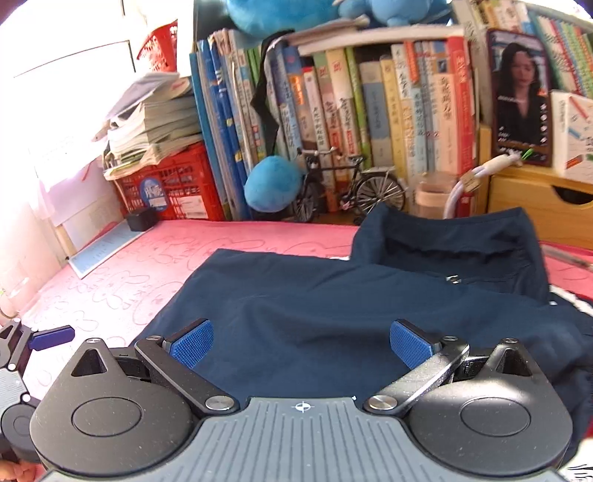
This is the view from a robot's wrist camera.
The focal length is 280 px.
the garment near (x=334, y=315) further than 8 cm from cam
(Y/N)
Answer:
Y.
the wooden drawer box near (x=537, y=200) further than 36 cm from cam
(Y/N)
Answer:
N.
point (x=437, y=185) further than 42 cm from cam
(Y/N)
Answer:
N.
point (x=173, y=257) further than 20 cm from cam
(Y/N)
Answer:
Y.
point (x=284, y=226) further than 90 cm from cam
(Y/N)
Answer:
N.
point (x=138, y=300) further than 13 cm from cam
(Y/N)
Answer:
Y.
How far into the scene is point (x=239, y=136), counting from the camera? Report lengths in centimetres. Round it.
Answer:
Roughly 35 cm.
